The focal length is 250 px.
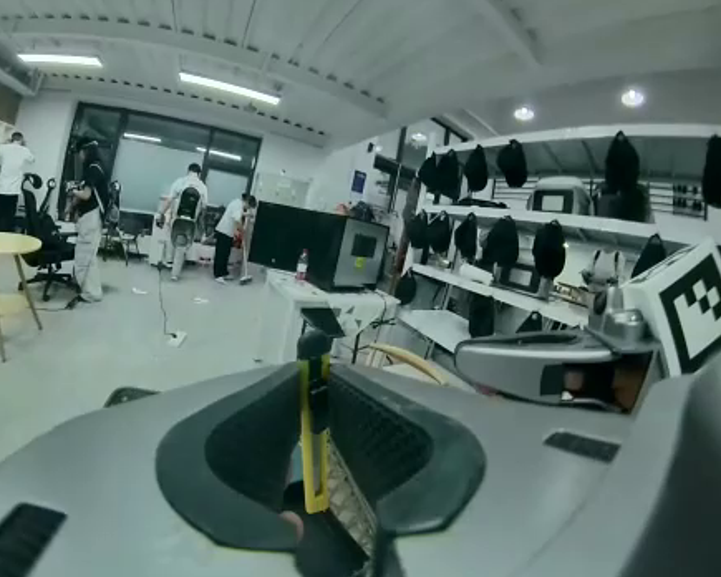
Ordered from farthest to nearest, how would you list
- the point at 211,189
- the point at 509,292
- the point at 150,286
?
the point at 211,189 → the point at 150,286 → the point at 509,292

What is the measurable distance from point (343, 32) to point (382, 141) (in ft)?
12.477

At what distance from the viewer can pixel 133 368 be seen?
1.212m

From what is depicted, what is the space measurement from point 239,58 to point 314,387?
304.3cm

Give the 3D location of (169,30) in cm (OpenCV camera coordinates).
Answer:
(-173.8, -247.9, 118.0)

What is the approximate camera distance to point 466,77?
1.895 meters

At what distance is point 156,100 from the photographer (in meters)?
2.437

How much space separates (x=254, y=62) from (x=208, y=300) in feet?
8.868

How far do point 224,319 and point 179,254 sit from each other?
1.363m

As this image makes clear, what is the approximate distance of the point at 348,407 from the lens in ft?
0.310

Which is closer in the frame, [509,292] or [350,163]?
[509,292]

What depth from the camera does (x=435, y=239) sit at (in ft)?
5.128

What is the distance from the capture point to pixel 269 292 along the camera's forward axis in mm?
1663

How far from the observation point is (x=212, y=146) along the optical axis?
3387 millimetres

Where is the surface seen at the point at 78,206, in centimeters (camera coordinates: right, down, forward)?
(-246.9, -63.9, 128.2)

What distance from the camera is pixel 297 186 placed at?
385.5 centimetres

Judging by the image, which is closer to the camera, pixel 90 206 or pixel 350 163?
pixel 90 206

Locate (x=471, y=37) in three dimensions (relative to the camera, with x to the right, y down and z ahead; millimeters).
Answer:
(993, -1878, 1357)

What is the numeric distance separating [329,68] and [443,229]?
2.202 meters

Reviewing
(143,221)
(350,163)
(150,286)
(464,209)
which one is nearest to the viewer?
(464,209)

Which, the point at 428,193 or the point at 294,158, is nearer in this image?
the point at 428,193

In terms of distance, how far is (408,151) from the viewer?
5.510 metres

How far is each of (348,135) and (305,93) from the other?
3.906 ft
